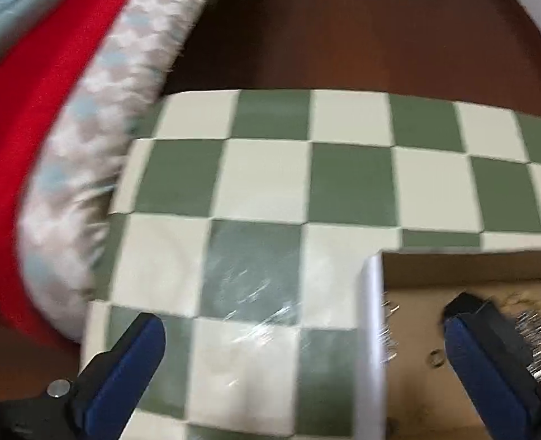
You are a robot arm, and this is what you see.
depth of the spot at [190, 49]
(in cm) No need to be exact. 103 centimetres
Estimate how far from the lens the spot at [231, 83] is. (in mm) 944 millimetres
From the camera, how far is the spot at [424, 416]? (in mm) 197 millimetres
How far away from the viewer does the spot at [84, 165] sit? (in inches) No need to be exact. 12 inches
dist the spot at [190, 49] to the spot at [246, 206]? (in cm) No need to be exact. 97 centimetres
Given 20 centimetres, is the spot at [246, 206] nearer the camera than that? no
